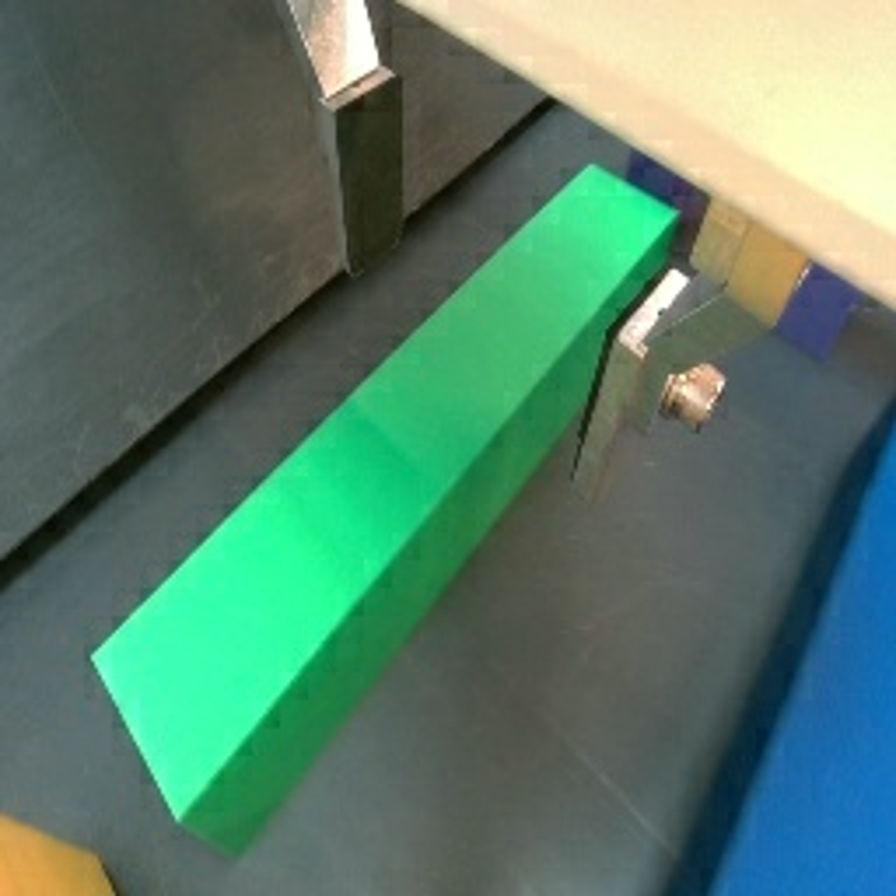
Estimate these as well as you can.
[INFO] width across the green bar: 0.052 m.
[INFO] depth of the green bar: 0.117 m.
